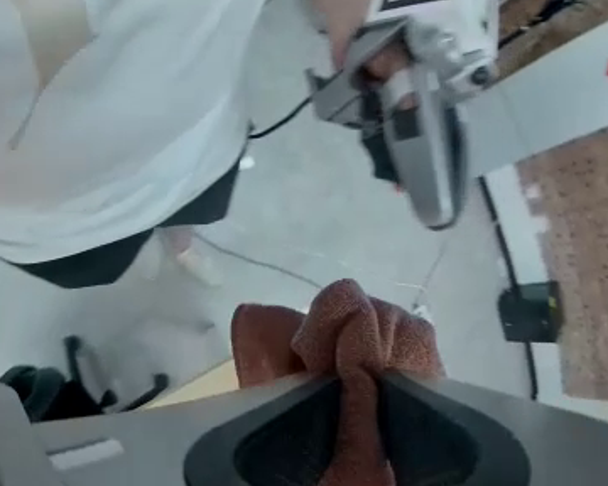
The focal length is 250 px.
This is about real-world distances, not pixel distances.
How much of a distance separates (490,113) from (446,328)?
59.10 inches

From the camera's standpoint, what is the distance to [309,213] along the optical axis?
131.2cm

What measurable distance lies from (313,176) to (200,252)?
26.91 inches

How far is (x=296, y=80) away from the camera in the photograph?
1428 millimetres

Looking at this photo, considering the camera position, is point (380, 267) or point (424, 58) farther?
point (380, 267)

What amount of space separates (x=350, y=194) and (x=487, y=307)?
1.53 m

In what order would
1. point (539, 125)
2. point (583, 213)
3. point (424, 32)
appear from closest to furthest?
point (424, 32) → point (539, 125) → point (583, 213)

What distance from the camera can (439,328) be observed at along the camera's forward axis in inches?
59.08

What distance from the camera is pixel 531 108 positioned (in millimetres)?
1027

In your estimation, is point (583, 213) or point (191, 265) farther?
point (583, 213)

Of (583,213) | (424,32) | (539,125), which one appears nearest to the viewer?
(424,32)

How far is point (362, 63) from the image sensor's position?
0.517 ft

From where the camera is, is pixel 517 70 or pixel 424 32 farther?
pixel 517 70

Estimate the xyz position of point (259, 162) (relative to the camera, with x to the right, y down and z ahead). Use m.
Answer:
(-0.229, -0.396, 1.261)

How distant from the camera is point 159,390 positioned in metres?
0.91

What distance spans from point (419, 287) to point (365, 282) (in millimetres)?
421

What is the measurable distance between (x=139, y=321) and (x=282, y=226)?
2.440 feet

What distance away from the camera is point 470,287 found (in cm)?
168.3

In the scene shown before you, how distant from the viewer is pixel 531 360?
1886 mm

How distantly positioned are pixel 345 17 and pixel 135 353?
121.4cm

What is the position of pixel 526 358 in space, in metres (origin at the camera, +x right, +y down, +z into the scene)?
(2.280, 1.263, 1.909)

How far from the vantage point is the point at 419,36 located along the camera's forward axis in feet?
0.40

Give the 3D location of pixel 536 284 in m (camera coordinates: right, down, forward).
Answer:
(2.053, 0.384, 1.682)
